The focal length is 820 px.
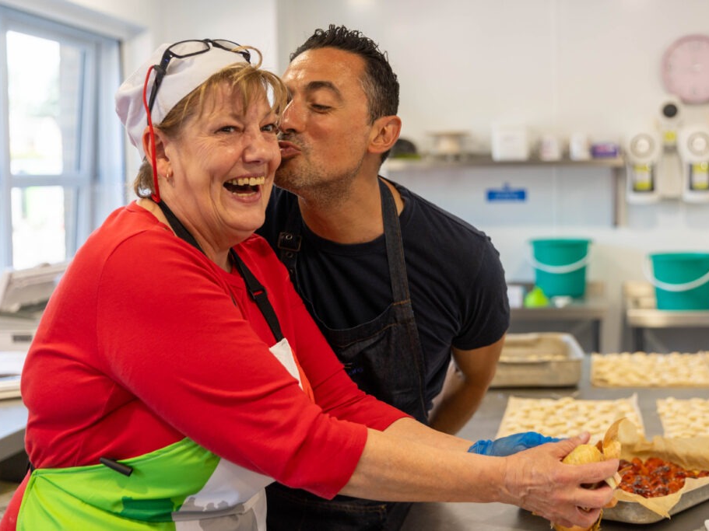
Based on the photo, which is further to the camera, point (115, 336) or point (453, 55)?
point (453, 55)

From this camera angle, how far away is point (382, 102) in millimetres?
1978

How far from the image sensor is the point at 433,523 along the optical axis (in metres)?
1.72

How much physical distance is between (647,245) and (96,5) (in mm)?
3607

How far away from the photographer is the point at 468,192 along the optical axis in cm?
552

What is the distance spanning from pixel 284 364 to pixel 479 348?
852mm

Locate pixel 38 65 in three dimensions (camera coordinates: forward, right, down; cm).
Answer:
(439, -169, -107)

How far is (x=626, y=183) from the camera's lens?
5.23 metres

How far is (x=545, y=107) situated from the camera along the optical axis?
210 inches

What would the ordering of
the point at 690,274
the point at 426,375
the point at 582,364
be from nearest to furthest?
the point at 426,375 → the point at 582,364 → the point at 690,274

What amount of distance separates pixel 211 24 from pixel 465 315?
12.2 ft

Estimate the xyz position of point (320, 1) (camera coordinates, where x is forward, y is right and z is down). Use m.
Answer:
(5.65, -0.24, -1.83)

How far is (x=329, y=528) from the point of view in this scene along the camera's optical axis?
5.91 ft

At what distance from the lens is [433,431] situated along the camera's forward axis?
1676 millimetres

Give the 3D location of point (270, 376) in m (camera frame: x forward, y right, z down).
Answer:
(1.24, -0.13, 0.17)

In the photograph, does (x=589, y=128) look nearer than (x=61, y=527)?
No

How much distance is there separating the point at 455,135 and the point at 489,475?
4132 millimetres

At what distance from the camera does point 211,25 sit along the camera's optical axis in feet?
16.9

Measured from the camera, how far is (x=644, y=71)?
203 inches

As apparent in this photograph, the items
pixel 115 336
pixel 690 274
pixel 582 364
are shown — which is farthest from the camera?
pixel 690 274

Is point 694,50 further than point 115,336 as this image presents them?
Yes

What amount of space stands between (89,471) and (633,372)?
2.20 metres

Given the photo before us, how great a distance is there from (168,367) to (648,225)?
462 centimetres
